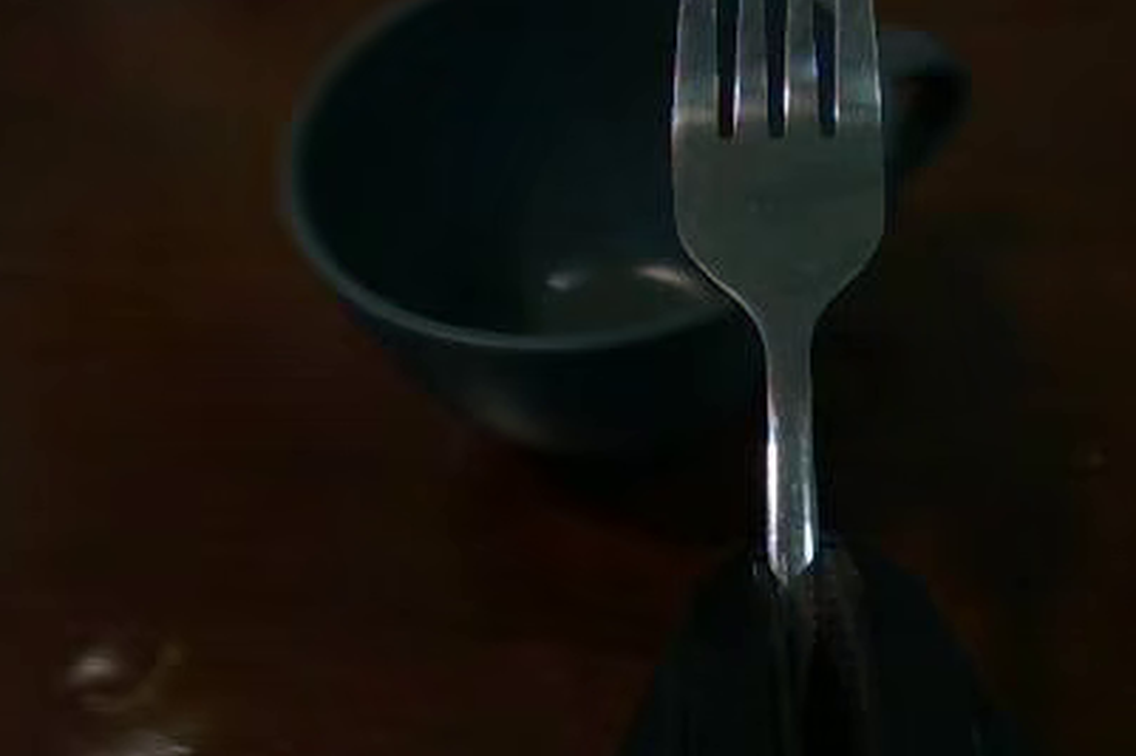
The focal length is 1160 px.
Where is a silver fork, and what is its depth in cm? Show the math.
Pixel: (777, 210)
Opposite edges: (675, 199), (882, 199)
Span in pixels = 882 - 675 = 207 px
Real span ≈ 2.3 cm
Distance = focal length · real span / span in pixels = 1160 · 2.3 / 207 = 12.9 cm
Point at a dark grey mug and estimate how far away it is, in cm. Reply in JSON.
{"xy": [536, 242], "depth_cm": 25.2}
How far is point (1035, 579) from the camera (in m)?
0.221
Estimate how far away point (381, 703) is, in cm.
21.9
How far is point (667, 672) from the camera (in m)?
0.088
